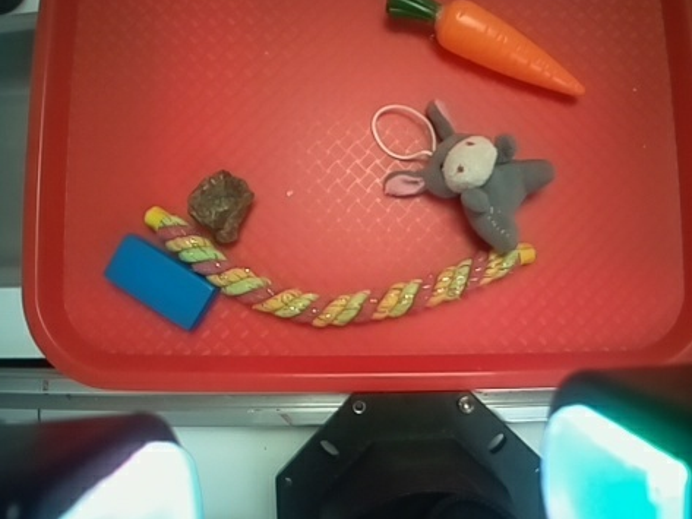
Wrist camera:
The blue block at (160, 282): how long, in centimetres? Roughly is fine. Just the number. 6
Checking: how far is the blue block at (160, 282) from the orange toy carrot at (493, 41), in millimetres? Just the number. 234
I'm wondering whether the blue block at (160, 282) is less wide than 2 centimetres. No
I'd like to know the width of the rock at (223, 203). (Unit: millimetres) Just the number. 33
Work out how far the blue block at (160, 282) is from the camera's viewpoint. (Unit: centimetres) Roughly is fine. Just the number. 27
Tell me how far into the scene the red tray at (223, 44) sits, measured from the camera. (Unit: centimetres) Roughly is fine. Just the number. 29
